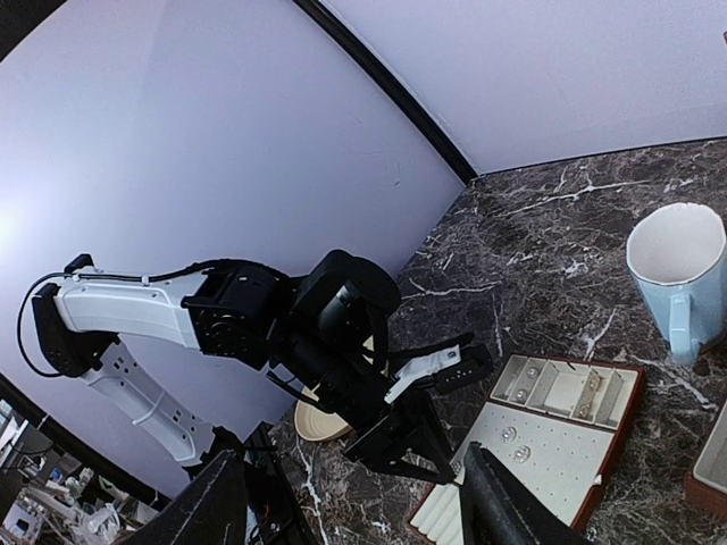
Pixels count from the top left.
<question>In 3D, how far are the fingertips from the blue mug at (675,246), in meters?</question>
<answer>It's 0.302 m.</answer>
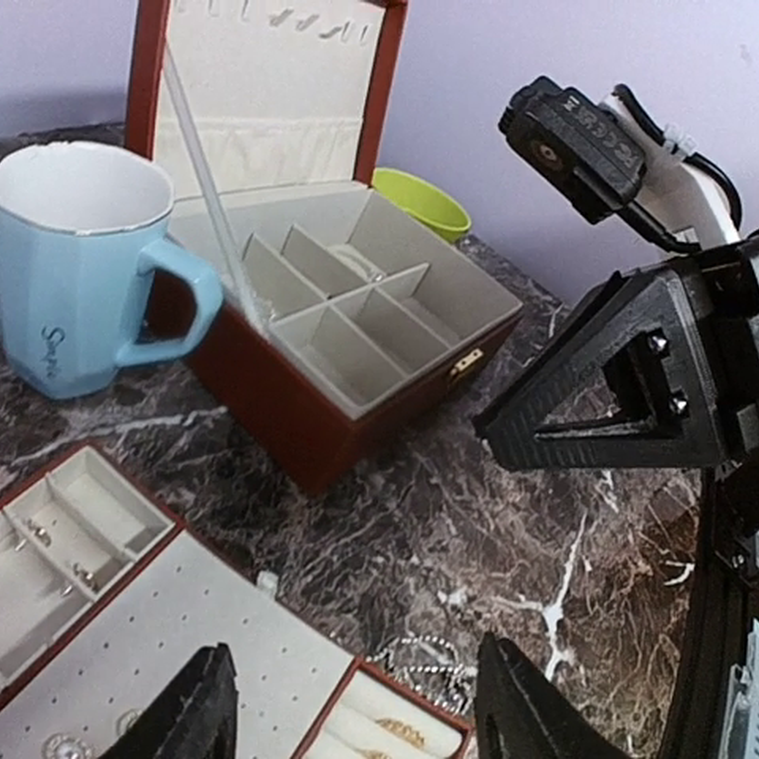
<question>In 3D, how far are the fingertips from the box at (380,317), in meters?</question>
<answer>It's 0.308 m.</answer>
